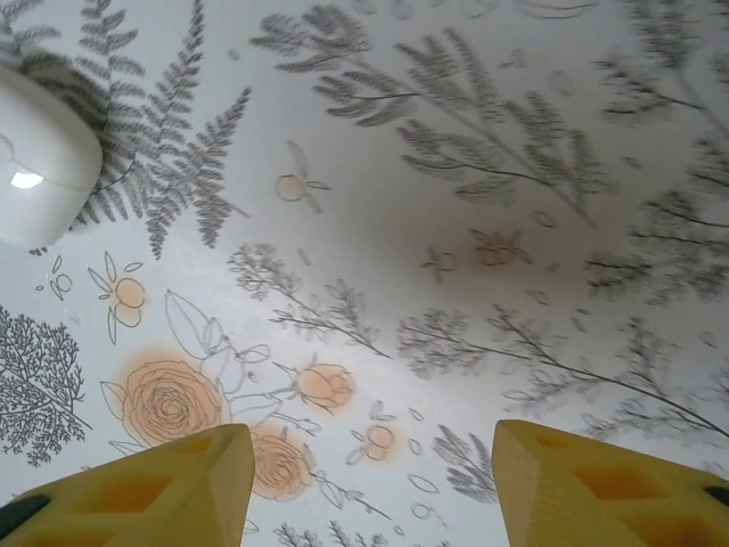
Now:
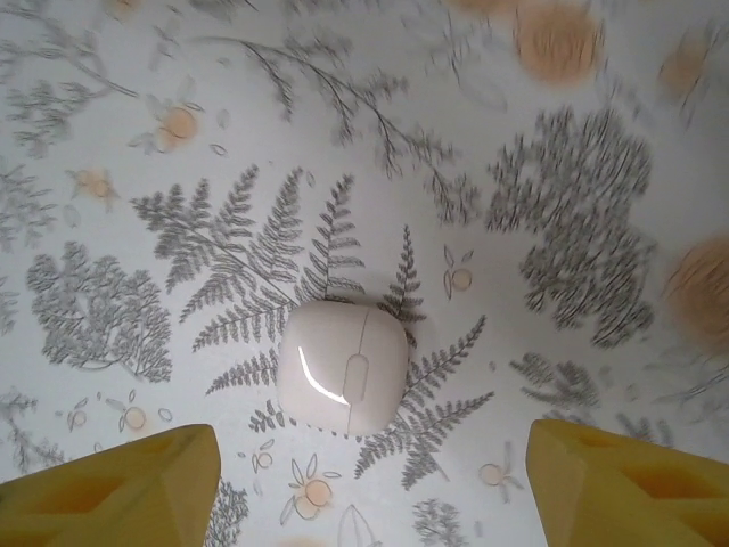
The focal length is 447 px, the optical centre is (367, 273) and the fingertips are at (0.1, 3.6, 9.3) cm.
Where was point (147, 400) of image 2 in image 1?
out of view
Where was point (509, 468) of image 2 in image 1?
[306, 172]
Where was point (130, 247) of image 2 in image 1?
out of view
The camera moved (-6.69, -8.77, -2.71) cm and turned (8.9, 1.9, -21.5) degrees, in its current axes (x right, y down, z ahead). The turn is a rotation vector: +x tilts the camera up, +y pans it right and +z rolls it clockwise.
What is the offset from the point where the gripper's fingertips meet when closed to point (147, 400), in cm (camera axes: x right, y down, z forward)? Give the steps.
Match in image 1: out of view, so can't triangulate
Estimated depth ≈ 18.2 cm
Right of the camera = (x - centre x) * depth / focal length = (147 - 367) * 18.2 / 447 = -9.0 cm
Down from the camera = (y - centre y) * depth / focal length = (400 - 273) * 18.2 / 447 = 5.2 cm
Offset = (right, down, depth) - fingertips = (-9.0, 5.2, 18.2) - (0.1, 3.6, 9.3) = (-9.1, 1.6, 8.9) cm
If I closed now, would that point be between the fingertips? no
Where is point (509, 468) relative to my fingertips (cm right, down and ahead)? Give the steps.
Match in image 1: (306, 172)
Lens distortion: small
With the camera's turn undone = (306, 172) rotated by (-8.9, -1.9, 21.5) degrees = (321, 224)
Disparity in y = 224 - 468 = -244 px
Pixels from centre = 224 - 273 = -49 px
Depth = (focal length * move down - pixels from centre * move ahead) / disparity = (447 * (-8.77) - (-49) * (-2.71)) / (-244) = (-3920.19 - 132.79) / (-244) = -4052.98 / (-244) = 16.6 cm
Right of the camera ≈ 5.3 cm
Down from the camera ≈ 7.4 cm
Offset = (right, down, depth) - fingertips = (5.3, 7.4, 16.6) - (0.1, 3.6, 9.3) = (5.2, 3.8, 7.3) cm
If I closed now, would that point be between the fingertips? no
